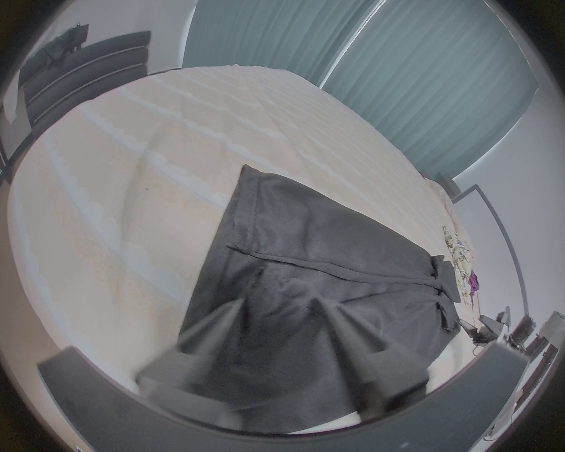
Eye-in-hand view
Question: What distance is the spot at column 404, row 153 from the camera at (mm)? Digits only.
Answer: 1273

Question: Is the camera more than 80 mm away from the spot at column 259, row 182?
Answer: yes

Question: Find which of the spot at column 367, row 284 and the spot at column 207, row 217 lies farther from the camera.
Answer: spot at column 367, row 284

